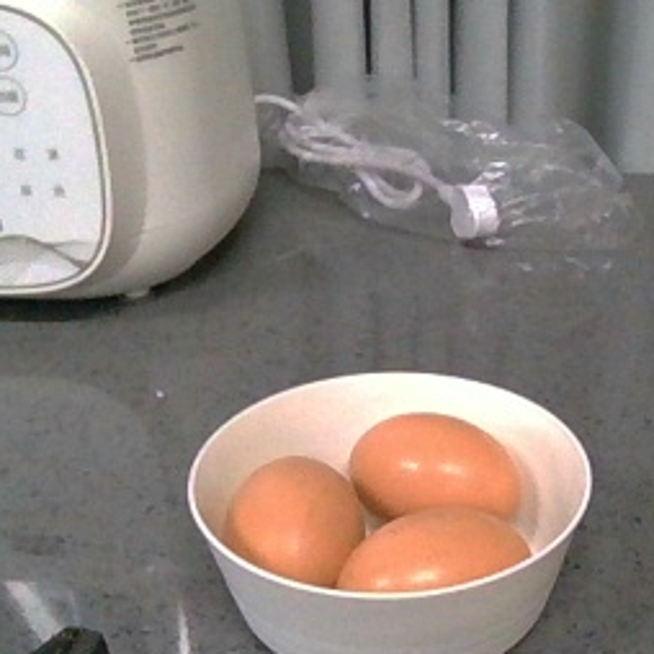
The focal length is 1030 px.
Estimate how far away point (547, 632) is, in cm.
31.1
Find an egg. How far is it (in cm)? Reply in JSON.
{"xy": [294, 523], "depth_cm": 29.2}
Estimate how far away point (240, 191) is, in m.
0.56
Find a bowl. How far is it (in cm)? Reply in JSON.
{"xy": [338, 634], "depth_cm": 27.1}
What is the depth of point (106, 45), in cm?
43.8
